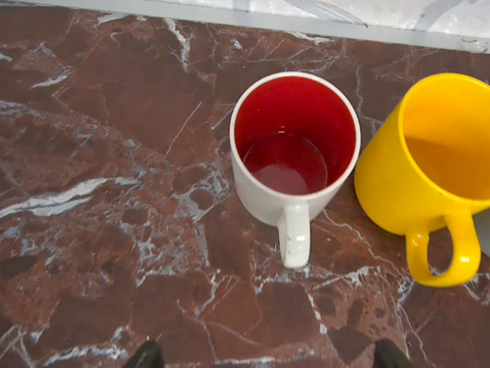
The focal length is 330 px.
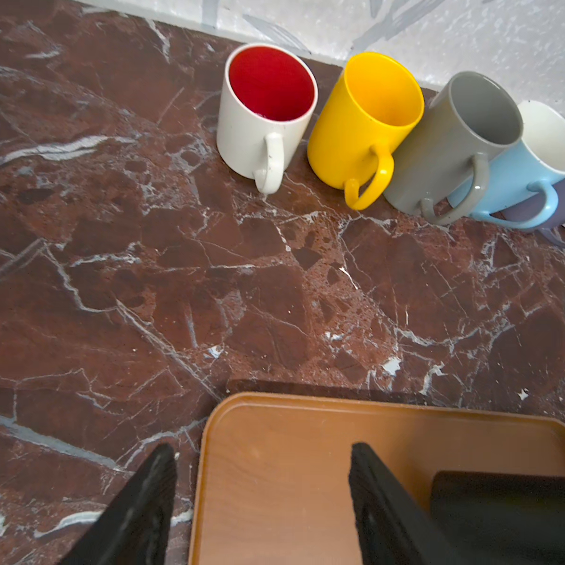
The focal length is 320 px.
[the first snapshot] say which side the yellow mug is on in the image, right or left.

right

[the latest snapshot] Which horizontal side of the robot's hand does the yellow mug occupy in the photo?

right

